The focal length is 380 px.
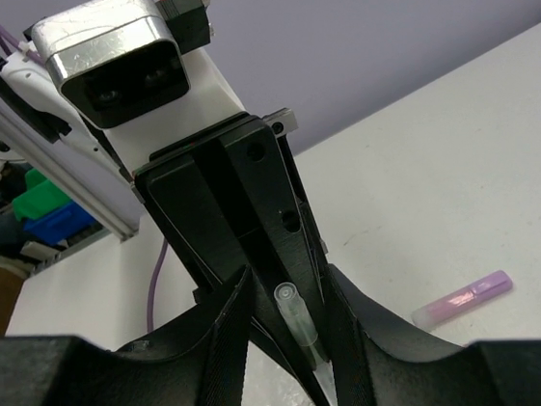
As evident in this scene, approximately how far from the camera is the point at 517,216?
46.6cm

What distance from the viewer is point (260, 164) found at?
0.159 metres

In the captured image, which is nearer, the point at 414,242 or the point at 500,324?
the point at 500,324

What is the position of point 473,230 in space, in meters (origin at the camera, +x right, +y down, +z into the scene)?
(0.267, 0.037, 0.481)

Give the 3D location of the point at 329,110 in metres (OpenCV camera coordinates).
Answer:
(0.120, -0.188, 0.775)

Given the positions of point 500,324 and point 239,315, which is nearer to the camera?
point 239,315

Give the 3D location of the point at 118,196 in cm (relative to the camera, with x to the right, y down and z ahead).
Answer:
(-31.3, -1.3, 79.7)

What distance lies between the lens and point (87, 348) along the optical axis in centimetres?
3.5

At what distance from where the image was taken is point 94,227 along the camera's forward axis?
1049mm

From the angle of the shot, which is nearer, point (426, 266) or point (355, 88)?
point (426, 266)

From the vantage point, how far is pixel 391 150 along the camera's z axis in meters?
0.651

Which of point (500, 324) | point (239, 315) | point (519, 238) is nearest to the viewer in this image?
point (239, 315)

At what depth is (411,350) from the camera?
2.61 inches

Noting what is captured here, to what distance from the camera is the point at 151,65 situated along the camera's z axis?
0.139 metres

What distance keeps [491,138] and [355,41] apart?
0.984ft

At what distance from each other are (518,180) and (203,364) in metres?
0.563

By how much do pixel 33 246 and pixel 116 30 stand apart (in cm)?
192.4

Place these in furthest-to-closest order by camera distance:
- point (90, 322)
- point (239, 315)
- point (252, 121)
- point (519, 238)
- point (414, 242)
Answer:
point (90, 322), point (414, 242), point (519, 238), point (252, 121), point (239, 315)

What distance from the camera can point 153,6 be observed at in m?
0.133

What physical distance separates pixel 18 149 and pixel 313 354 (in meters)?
0.691

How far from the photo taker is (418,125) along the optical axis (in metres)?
0.661

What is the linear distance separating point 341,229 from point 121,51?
49.5cm

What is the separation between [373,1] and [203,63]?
0.614 m
